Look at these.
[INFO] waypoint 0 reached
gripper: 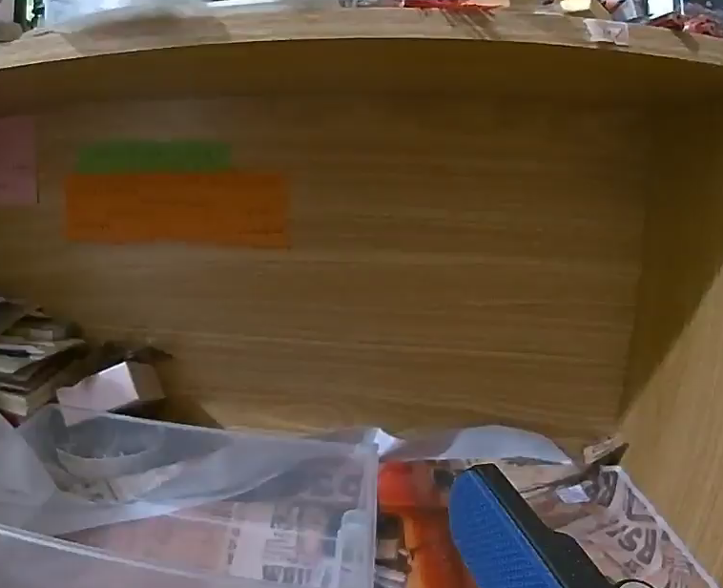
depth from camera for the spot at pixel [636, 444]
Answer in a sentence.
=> Along the camera's viewing axis, the spot at pixel [636, 444] is 18.2 inches out.
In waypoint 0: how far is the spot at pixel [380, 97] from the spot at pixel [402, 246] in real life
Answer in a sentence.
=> The straight-line distance between the spot at pixel [402, 246] and the spot at pixel [380, 97] is 4.8 inches.
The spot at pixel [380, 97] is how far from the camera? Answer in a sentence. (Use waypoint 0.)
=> Looking through the camera, the spot at pixel [380, 97] is about 18.0 inches away.
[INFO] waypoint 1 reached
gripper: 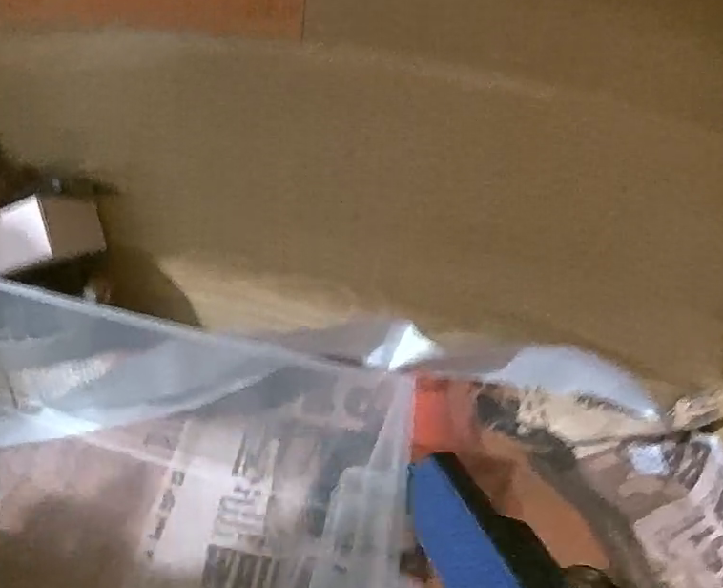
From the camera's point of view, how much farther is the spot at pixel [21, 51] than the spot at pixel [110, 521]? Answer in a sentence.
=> The spot at pixel [21, 51] sits deeper in the scene than the spot at pixel [110, 521], by 2.5 inches.
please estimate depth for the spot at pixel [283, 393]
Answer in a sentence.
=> Along the camera's viewing axis, the spot at pixel [283, 393] is 10.4 inches out.
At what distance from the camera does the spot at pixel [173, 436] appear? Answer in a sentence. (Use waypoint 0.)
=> The spot at pixel [173, 436] is at a depth of 16.1 inches.
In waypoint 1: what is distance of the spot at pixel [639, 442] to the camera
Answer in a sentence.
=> The spot at pixel [639, 442] appears at a camera distance of 14.5 inches.
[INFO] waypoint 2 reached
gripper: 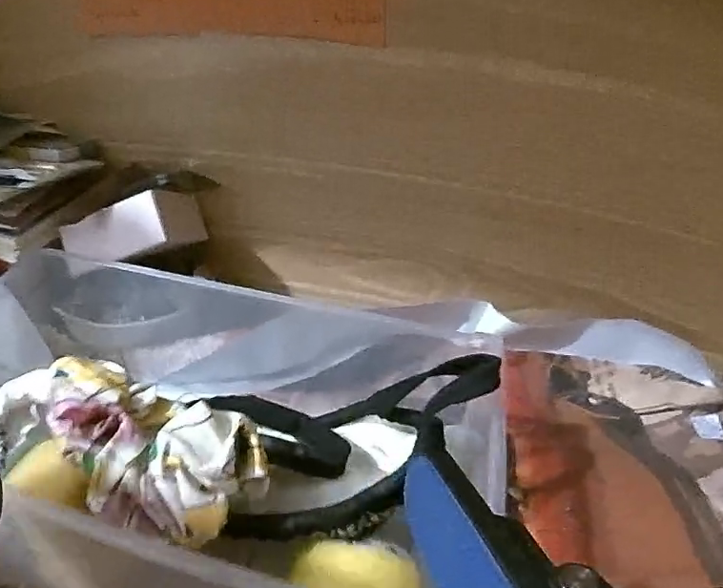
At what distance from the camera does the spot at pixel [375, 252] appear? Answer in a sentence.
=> The scene depth at the spot at pixel [375, 252] is 15.3 inches.
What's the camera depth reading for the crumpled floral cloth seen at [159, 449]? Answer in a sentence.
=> Measured from the camera, the crumpled floral cloth seen at [159, 449] is 7.3 inches away.
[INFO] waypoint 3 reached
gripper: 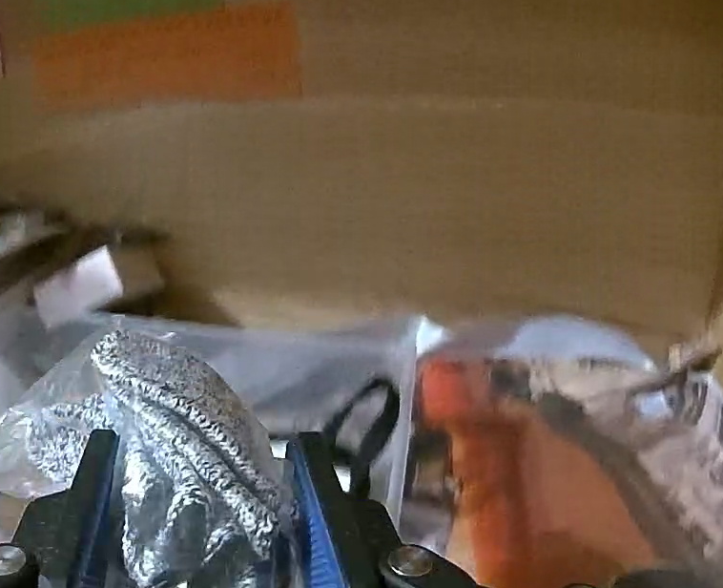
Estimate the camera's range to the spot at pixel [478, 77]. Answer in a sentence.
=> Relative to the camera, the spot at pixel [478, 77] sits at a depth of 14.1 inches.
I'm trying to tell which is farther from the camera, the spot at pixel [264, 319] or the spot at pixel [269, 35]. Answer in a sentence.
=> Of the pair the spot at pixel [264, 319] and the spot at pixel [269, 35], the one farther out is the spot at pixel [264, 319].
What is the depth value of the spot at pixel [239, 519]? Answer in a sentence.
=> The distance between the lens and the spot at pixel [239, 519] is 4.0 inches.
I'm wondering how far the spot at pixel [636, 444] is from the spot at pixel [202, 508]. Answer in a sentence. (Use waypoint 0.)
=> Between the spot at pixel [202, 508] and the spot at pixel [636, 444], the distance is 14.5 inches.
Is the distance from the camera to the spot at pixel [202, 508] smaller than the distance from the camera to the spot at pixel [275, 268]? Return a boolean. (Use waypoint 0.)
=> true
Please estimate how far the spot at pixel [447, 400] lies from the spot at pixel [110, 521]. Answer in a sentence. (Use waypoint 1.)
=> distance from the spot at pixel [447, 400] to the spot at pixel [110, 521] is roughly 8.7 inches
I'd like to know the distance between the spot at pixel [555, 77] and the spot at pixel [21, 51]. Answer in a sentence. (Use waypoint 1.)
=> The distance of the spot at pixel [555, 77] from the spot at pixel [21, 51] is about 12.2 inches.
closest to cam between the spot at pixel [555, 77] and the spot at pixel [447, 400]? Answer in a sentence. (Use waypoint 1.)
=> Comparing the spot at pixel [555, 77] with the spot at pixel [447, 400], the nearer to the camera is the spot at pixel [555, 77].
